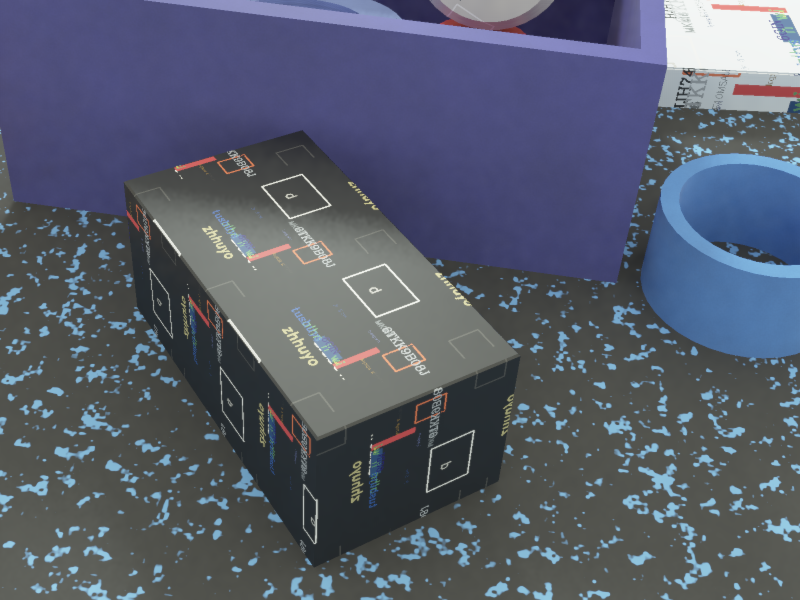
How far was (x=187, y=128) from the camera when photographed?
56.3cm

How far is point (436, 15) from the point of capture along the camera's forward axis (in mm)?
718

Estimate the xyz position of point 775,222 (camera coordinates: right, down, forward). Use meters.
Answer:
(0.185, -0.038, 0.601)

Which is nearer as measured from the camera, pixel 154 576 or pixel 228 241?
pixel 154 576

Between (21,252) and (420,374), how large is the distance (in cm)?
24.2

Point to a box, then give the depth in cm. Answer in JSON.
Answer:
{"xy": [319, 341], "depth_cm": 44.1}

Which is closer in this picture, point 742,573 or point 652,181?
point 742,573

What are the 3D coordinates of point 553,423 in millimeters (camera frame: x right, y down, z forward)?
(65, 52, 516)

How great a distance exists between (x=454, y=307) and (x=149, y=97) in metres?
0.19

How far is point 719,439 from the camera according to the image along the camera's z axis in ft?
1.69

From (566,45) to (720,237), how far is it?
0.15 meters

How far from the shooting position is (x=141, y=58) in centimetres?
54.2

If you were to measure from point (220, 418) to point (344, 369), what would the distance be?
87 millimetres

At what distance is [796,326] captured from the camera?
1.784 ft

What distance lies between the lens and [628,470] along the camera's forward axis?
49.9cm

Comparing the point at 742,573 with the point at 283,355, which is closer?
the point at 283,355

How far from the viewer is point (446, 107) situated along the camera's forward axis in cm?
53.7

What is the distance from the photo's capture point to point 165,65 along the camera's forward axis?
0.54m
